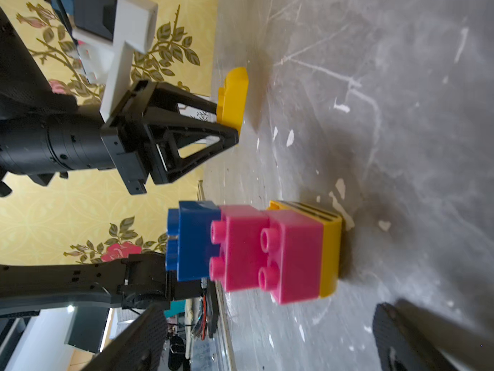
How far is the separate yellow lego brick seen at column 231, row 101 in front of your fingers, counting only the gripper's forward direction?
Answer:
150 mm in the pointing direction.
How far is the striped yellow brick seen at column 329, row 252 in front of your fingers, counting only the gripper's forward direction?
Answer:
21 mm in the pointing direction.
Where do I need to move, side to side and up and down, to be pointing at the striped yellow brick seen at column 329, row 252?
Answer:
The offset is 28 mm to the right and 12 mm up.
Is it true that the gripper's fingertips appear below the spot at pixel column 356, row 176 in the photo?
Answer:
Yes.
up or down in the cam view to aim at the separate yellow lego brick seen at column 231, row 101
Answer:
Go up to aim at the separate yellow lego brick seen at column 231, row 101.
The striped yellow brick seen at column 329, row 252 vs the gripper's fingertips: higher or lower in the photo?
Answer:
The striped yellow brick seen at column 329, row 252 is higher in the photo.
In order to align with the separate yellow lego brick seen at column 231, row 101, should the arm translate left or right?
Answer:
Left, I think.
